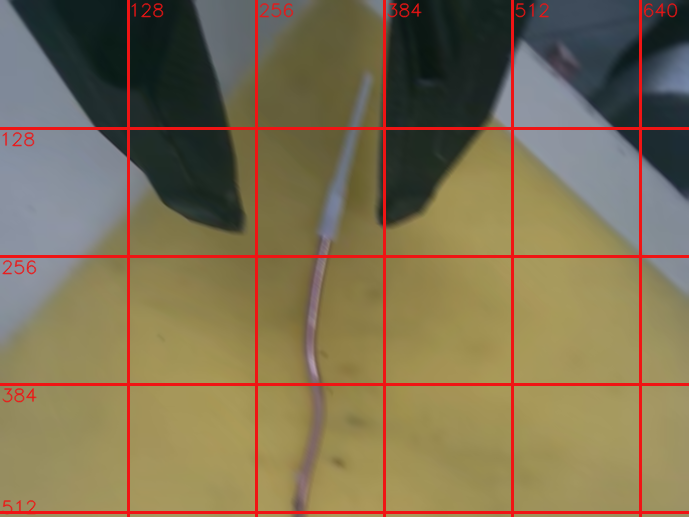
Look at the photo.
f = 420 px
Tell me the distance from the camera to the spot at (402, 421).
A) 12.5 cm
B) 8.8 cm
A
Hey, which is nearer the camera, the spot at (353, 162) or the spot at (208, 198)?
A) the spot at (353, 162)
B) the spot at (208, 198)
B
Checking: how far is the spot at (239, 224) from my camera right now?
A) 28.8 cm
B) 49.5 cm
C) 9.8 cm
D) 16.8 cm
C
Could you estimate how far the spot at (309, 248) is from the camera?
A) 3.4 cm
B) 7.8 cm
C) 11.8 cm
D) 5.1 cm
C
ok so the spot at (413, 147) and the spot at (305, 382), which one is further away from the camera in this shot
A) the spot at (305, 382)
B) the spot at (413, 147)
A
